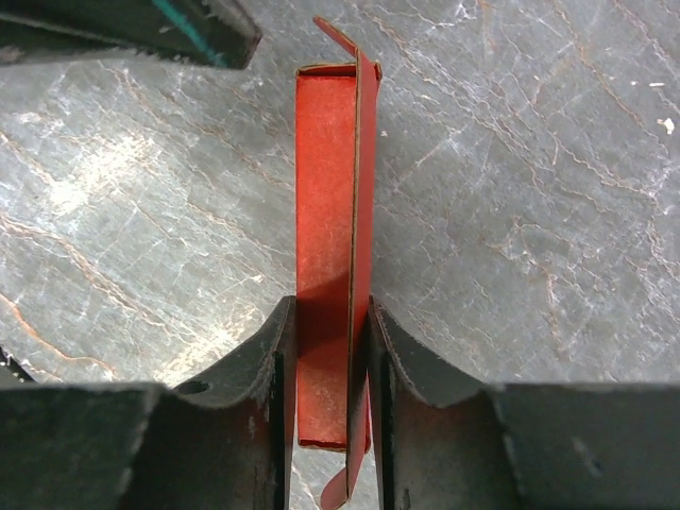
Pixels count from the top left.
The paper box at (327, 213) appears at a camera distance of 130 millimetres.
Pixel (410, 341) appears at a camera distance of 102 millimetres.
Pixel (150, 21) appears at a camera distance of 80 millimetres.
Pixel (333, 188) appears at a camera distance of 129 millimetres.
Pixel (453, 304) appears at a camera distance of 227 millimetres.
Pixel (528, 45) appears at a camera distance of 204 millimetres.
